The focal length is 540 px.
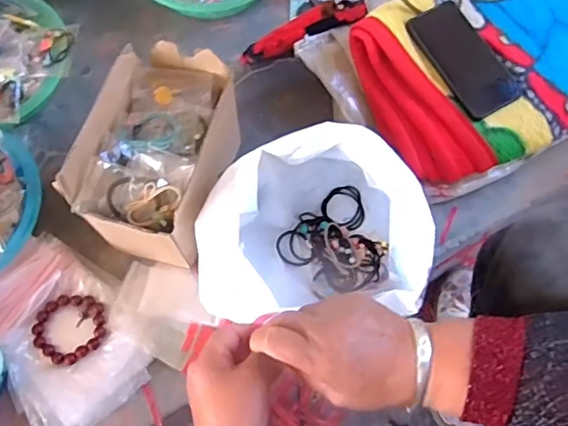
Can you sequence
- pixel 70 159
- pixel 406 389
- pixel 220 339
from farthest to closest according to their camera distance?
pixel 70 159 > pixel 220 339 > pixel 406 389

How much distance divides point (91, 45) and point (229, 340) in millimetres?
593

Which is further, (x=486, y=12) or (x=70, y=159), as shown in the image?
(x=486, y=12)

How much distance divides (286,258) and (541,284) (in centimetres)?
33.3

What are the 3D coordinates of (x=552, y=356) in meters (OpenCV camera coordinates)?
(0.175, 0.093, 0.351)

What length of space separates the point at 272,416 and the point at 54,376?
30.7cm

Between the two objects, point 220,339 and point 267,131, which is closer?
point 220,339

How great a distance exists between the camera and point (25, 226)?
64.6 cm

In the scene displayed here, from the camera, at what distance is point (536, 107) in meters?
0.695

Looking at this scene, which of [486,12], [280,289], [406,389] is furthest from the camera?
[486,12]

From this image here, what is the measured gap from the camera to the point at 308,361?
37.5cm

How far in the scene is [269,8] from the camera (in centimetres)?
86.1

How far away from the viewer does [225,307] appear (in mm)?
591

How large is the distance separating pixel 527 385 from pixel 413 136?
16.13 inches

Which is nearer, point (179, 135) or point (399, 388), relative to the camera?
point (399, 388)

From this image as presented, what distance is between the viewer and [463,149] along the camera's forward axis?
2.281ft

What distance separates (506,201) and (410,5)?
0.298 meters

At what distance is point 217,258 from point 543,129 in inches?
17.65

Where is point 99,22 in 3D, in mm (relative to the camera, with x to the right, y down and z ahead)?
(-297, -308, 867)

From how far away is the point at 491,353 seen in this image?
14.23 inches

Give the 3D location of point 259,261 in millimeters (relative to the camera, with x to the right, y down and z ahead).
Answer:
(-31, 62, 682)

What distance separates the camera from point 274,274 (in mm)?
680

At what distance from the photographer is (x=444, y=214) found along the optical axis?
728mm
